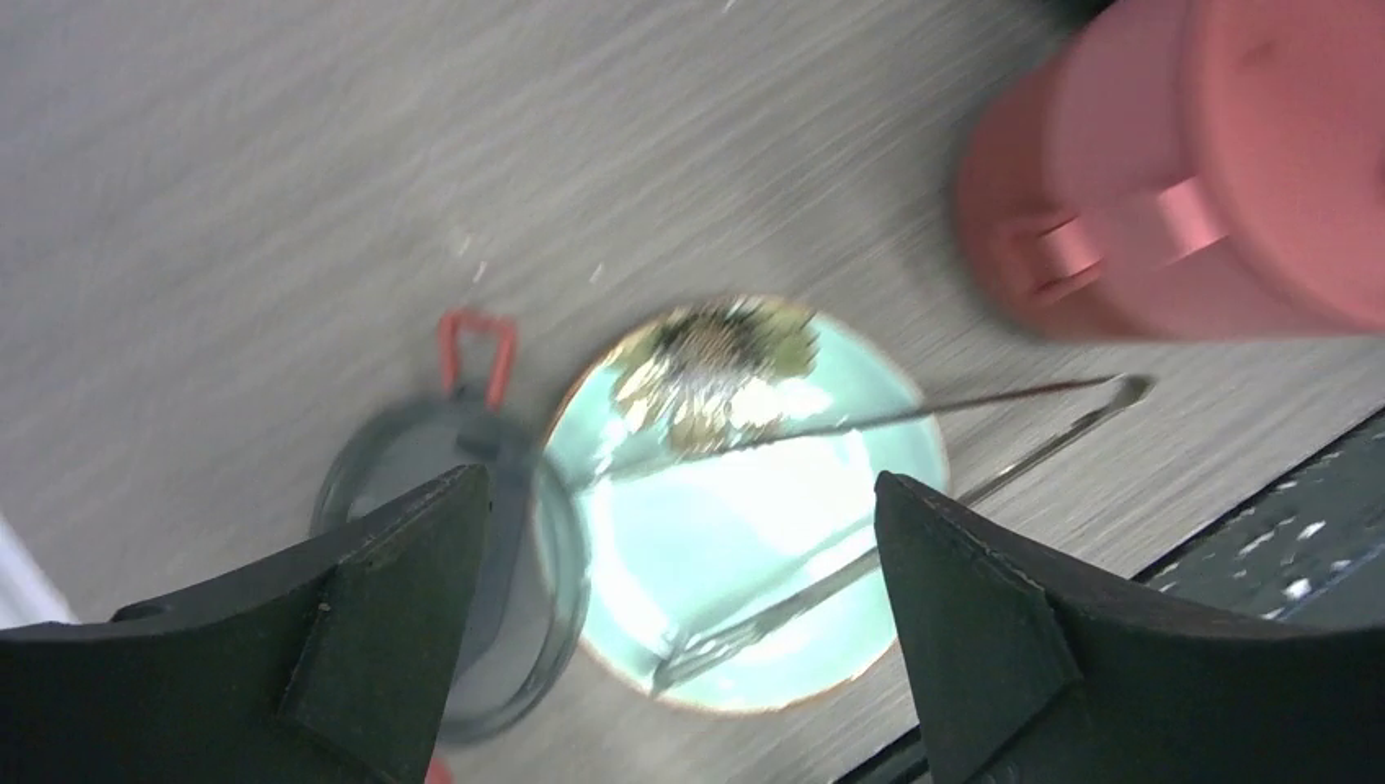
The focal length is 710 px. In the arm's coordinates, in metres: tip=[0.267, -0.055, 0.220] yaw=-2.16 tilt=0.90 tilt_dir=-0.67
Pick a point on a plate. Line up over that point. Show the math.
Plate: pixel (719, 531)
Going straight down, the gripper lands at: (647, 444)
Error right in the image ~ 0.034 m
Error up in the image ~ -0.042 m
Image right, in the arm's axes = (cos(yaw), sin(yaw)) = (cos(-2.16), sin(-2.16)) = (-0.556, -0.831)
Image up, in the arm's axes = (-sin(yaw), cos(yaw)) = (0.831, -0.556)
Move = error right * image right + error up * image up = 0.034 * (-0.556, -0.831) + (-0.042) * (0.831, -0.556) = (-0.054, -0.005) m
New position = tip + move = (0.267, -0.055) + (-0.054, -0.005) = (0.213, -0.060) m
Distance to move = sqrt((-0.054)**2 + (-0.005)**2) = 0.054 m
Lined up already (within 0.02 m)? 0.054 >= 0.02, so no
